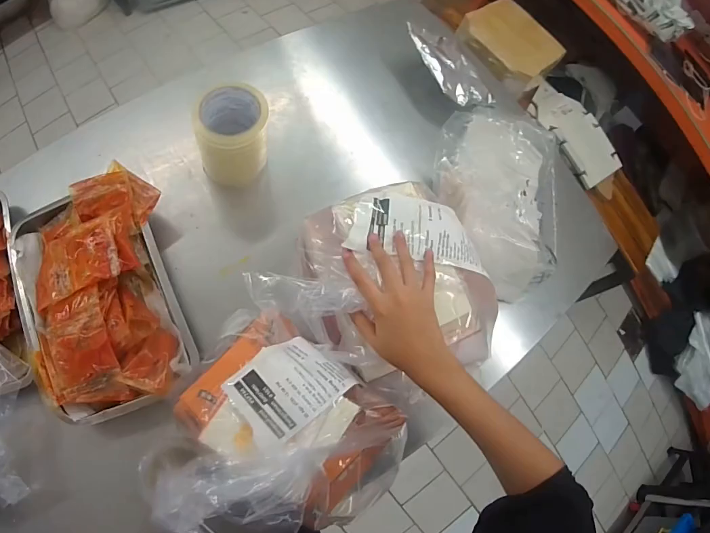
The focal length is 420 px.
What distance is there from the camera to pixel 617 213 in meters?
1.282

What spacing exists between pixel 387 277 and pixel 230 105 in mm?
323

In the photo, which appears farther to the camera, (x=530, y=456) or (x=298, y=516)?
(x=530, y=456)

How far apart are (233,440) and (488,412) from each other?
0.242 m

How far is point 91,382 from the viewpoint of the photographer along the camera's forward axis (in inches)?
16.56

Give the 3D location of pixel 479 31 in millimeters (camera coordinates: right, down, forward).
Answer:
(405, -686, 1080)

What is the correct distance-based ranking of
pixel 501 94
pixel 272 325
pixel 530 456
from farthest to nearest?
pixel 501 94
pixel 272 325
pixel 530 456

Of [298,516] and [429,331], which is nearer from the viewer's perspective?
[298,516]

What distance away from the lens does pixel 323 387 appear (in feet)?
1.227

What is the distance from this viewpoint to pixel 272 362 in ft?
1.222

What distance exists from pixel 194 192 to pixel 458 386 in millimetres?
443

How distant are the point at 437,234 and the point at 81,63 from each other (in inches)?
74.00

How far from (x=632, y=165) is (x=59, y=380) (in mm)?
2134

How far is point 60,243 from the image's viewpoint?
0.453 m

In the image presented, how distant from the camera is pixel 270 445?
0.341 m

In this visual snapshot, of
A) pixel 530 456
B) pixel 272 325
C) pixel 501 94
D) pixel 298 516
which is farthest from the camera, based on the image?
pixel 501 94

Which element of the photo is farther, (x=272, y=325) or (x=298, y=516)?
(x=272, y=325)

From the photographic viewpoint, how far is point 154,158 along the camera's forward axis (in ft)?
1.895

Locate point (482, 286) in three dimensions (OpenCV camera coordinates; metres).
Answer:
(0.165, 0.027, 0.523)

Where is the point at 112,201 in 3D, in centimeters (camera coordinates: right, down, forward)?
(-31.3, -8.1, 47.1)

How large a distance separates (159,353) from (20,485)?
30.8cm

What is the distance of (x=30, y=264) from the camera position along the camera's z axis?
457mm

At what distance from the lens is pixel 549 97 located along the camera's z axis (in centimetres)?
131.7
